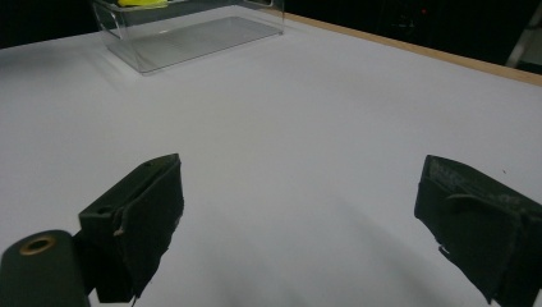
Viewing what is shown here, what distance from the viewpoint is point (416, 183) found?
20.1 centimetres

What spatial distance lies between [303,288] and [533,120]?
271mm

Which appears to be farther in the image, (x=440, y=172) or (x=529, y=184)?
(x=529, y=184)

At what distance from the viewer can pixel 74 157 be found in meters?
0.235

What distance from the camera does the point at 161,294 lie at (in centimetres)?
14.6

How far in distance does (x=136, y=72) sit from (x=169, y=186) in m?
0.343

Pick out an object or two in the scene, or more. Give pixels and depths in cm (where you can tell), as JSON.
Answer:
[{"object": "tray", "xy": [192, 39], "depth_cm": 38.0}, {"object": "yellow shuttlecock", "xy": [137, 3]}]

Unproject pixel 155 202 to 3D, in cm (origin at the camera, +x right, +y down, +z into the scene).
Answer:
(-3.0, 1.3, 7.2)

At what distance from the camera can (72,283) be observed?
48 millimetres

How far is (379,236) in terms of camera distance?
169 millimetres

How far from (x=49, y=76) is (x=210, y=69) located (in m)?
0.213

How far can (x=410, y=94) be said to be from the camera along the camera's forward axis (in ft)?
0.987

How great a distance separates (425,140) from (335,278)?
0.155 m

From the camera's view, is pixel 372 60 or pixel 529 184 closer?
pixel 529 184

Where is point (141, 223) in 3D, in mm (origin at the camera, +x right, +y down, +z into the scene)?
(-31, 17, 66)

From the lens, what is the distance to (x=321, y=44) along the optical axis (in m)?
0.425

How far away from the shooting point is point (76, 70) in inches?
14.80

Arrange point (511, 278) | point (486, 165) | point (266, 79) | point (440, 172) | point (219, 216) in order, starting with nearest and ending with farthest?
1. point (511, 278)
2. point (440, 172)
3. point (219, 216)
4. point (486, 165)
5. point (266, 79)
